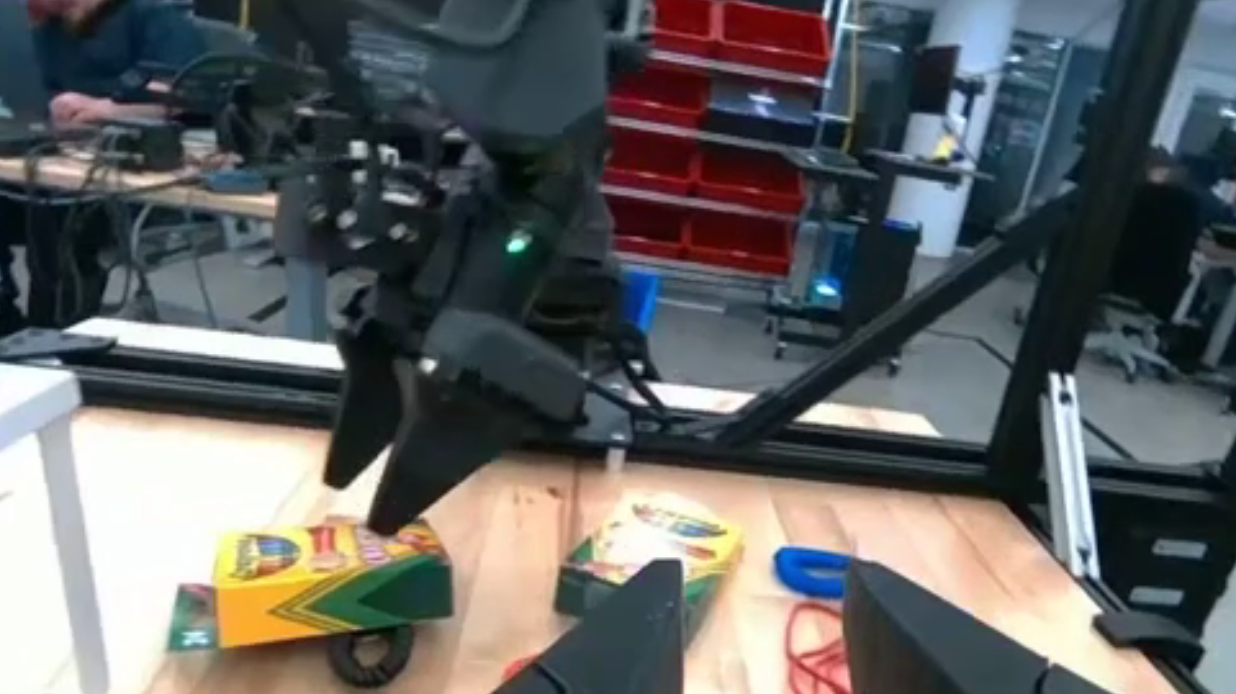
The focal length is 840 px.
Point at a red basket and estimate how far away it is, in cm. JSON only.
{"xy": [774, 39], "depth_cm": 343.7}
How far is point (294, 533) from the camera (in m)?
0.39
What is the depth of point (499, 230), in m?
0.35
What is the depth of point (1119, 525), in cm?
65.4
